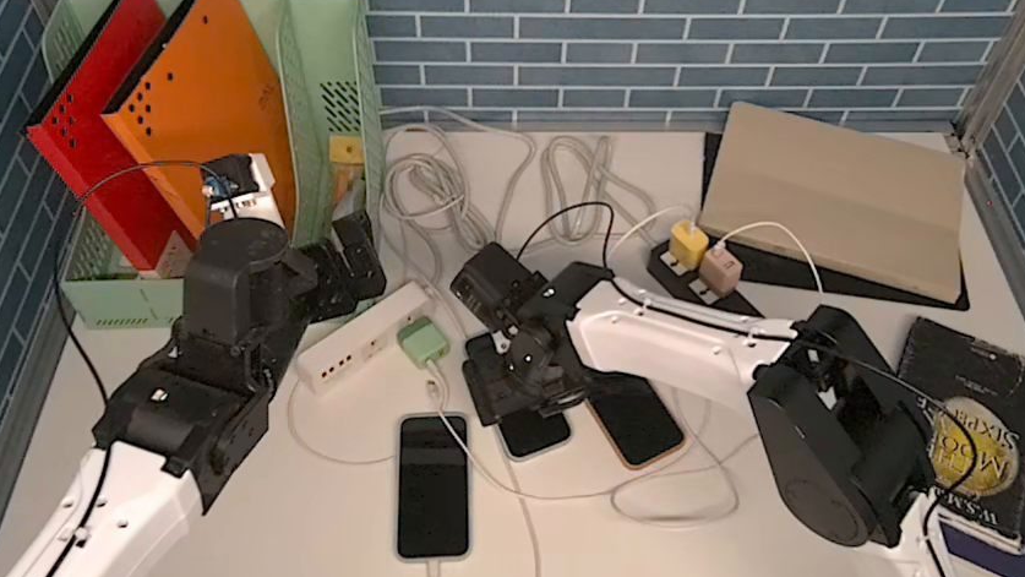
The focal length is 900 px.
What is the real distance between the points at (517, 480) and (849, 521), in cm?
42.4
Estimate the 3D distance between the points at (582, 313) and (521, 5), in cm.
54.1
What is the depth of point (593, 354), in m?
0.70
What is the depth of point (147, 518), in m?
0.49
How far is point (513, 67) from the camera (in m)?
1.20
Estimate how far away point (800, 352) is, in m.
0.59
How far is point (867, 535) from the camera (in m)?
0.55
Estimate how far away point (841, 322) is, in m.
0.59
